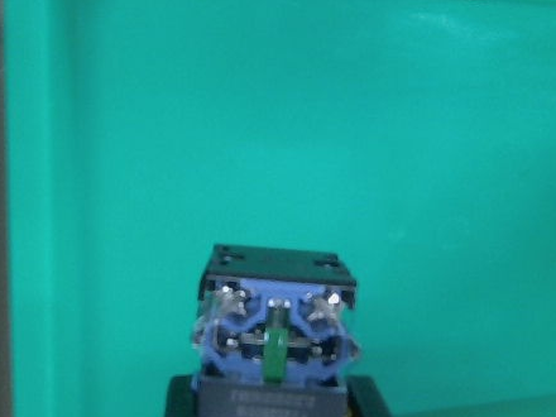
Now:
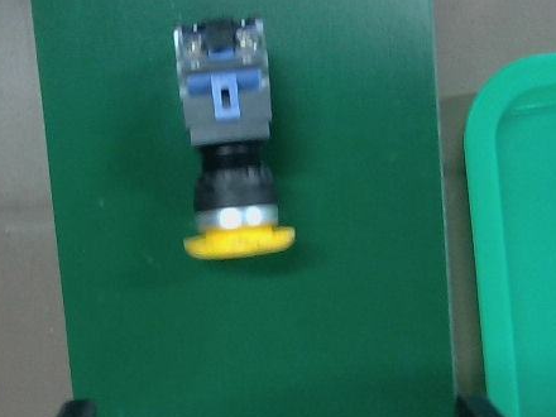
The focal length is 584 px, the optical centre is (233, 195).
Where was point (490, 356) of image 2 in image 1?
[35, 283]
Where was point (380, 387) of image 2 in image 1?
out of view
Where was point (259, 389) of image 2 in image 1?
out of view
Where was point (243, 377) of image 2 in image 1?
out of view
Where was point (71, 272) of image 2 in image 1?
out of view
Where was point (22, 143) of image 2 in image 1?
out of view
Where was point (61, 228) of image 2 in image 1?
out of view
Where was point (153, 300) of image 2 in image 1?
out of view
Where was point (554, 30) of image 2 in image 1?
out of view
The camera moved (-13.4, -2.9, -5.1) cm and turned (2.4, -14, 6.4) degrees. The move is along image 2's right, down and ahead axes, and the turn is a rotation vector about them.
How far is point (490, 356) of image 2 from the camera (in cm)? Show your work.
Match in image 1: (35, 283)
Lens distortion: small
Corrected for the turn = (35, 283) rotated by (-2.4, 14, -6.4) degrees = (195, 316)
Shift in x = 195 - 490 = -295 px
Pixels from centre = 195 - 233 = -38 px
Depth = (focal length * move right - pixels from centre * move ahead) / shift = (584 * (-13.4) - (-38) * (-5.1)) / (-295) = (-7825.6 - 193.8) / (-295) = -8019.4 / (-295) = 27.2 cm
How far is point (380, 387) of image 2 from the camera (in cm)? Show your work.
Match in image 1: out of view, so can't triangulate
Depth by eye ~ 22.6 cm
